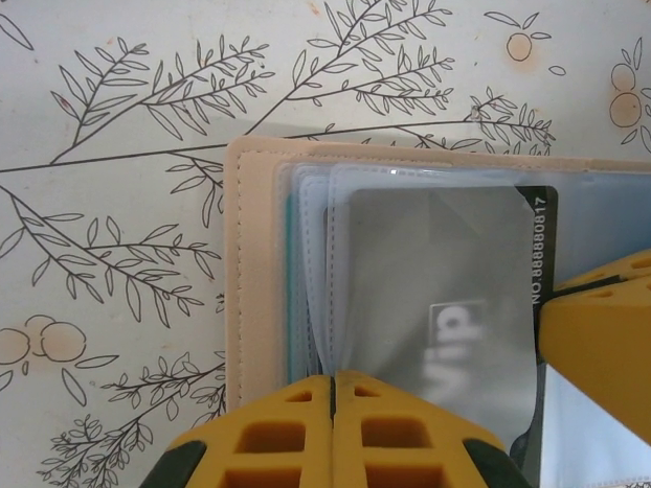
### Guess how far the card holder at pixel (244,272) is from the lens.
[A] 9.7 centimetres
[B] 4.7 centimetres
A

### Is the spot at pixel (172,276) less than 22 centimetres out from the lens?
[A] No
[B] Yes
B

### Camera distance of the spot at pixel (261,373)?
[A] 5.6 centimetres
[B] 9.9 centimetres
B

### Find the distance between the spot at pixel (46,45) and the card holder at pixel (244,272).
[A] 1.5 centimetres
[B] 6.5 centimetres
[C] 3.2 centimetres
B

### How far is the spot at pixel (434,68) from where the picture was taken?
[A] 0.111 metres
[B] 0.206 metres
A

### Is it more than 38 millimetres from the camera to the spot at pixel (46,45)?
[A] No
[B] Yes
B

